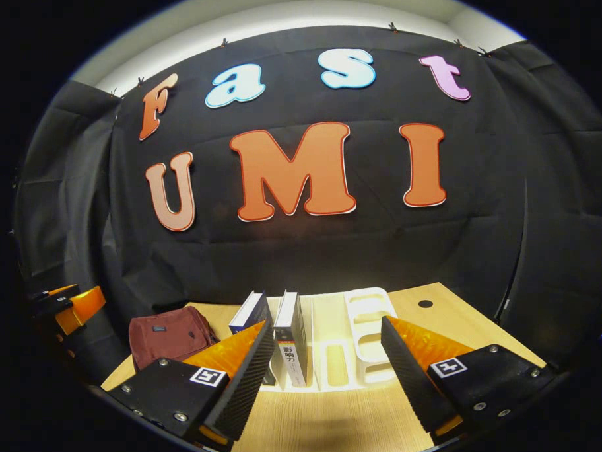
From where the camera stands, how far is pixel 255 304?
415 millimetres

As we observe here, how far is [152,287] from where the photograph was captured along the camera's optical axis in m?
0.784

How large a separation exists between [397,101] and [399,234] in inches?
20.43

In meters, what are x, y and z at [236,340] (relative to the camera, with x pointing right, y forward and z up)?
(-0.044, 0.115, -0.084)

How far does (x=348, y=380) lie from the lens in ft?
1.221

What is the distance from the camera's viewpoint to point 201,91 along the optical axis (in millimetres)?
574

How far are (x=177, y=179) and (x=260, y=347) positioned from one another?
0.761m

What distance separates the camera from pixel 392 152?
0.572 m

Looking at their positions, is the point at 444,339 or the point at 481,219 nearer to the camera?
the point at 444,339

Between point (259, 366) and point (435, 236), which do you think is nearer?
point (259, 366)

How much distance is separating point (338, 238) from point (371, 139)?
0.372 m

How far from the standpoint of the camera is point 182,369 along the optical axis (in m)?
0.066

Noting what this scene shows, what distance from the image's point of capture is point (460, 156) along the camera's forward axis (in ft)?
1.800

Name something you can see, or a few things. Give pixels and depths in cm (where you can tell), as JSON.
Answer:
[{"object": "schoolbag", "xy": [167, 336], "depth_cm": 46.4}, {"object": "wooden table", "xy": [329, 422]}, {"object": "white bookshelf", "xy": [366, 330], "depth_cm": 38.6}]

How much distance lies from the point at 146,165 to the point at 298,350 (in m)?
0.906

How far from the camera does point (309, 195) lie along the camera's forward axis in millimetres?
633

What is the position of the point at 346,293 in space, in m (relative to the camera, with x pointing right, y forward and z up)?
(0.116, 0.512, -0.198)
